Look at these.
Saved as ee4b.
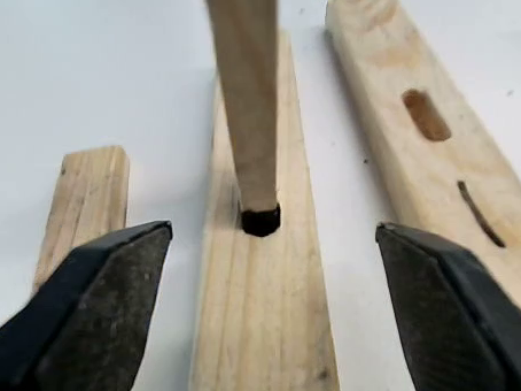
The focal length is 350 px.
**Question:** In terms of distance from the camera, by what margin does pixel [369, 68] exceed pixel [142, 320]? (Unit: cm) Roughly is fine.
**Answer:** About 8 centimeters

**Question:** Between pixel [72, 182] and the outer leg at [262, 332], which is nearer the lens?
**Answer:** The outer leg at [262, 332]

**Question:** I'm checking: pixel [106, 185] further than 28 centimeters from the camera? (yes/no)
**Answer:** No

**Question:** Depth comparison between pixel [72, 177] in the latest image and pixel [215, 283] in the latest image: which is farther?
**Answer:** Pixel [72, 177] in the latest image

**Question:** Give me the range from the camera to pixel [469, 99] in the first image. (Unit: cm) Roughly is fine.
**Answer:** About 18 centimeters

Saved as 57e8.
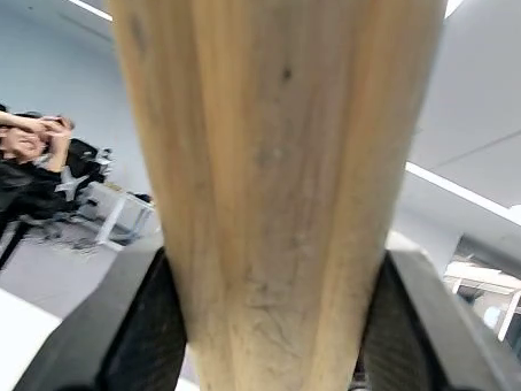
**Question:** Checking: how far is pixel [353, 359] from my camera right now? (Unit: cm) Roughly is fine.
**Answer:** About 8 centimeters

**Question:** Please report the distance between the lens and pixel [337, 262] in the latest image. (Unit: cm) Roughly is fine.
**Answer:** About 7 centimeters

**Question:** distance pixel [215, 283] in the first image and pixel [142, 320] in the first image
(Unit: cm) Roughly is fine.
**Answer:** About 3 centimeters

